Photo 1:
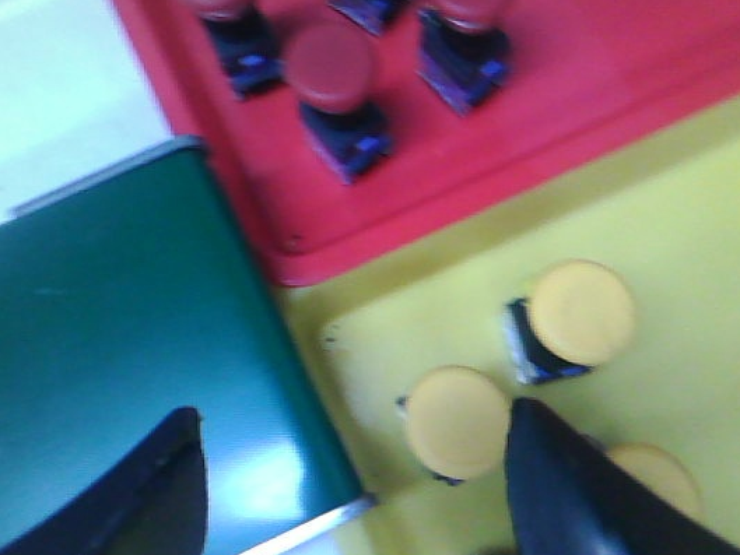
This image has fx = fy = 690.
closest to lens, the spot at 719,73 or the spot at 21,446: the spot at 21,446
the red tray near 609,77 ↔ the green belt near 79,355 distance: 28 cm
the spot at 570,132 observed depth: 35 cm
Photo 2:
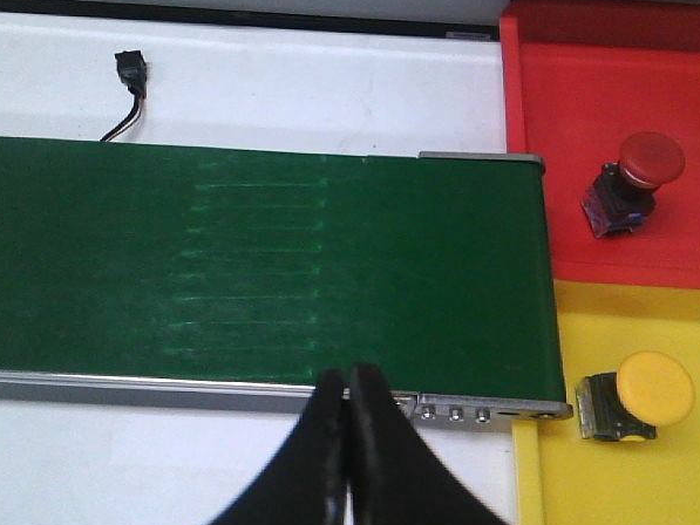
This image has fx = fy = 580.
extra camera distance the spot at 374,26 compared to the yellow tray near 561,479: 16 cm
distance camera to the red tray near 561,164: 45 cm
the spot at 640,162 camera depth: 35 cm
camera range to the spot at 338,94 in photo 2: 47 cm
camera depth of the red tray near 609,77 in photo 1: 35 cm
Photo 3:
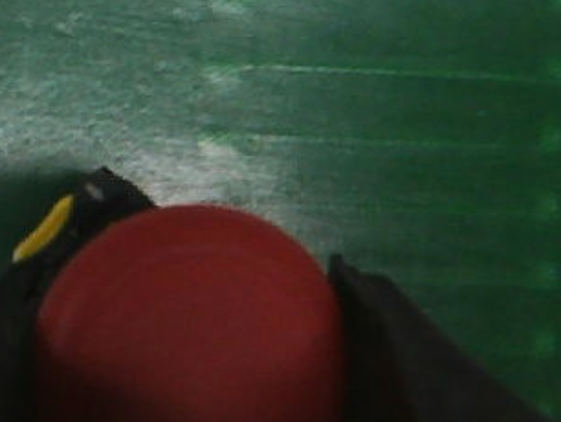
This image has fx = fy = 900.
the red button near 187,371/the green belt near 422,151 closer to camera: the red button
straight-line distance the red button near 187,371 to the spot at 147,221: 2 cm
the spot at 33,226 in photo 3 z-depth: 18 cm
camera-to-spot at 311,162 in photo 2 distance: 36 cm
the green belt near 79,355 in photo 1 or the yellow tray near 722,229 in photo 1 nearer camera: the green belt
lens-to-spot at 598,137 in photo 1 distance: 32 cm
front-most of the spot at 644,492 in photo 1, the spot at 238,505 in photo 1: the spot at 644,492 in photo 1
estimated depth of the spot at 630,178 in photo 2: 36 cm
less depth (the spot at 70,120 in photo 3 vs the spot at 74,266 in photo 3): the spot at 74,266 in photo 3
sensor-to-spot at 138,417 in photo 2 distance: 36 cm
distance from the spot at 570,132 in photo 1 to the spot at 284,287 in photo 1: 16 cm
